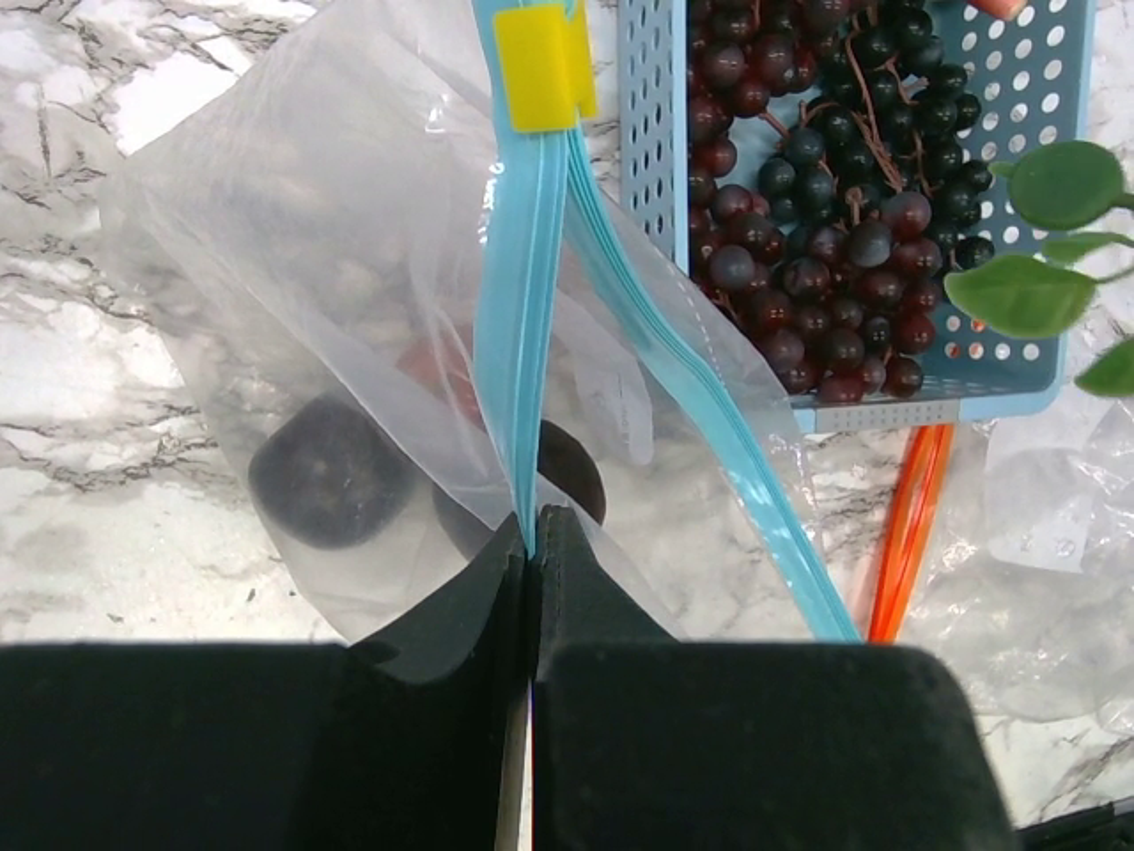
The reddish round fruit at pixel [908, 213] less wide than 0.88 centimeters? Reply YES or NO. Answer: NO
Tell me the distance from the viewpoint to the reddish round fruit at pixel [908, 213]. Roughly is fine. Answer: Approximately 31 centimeters.
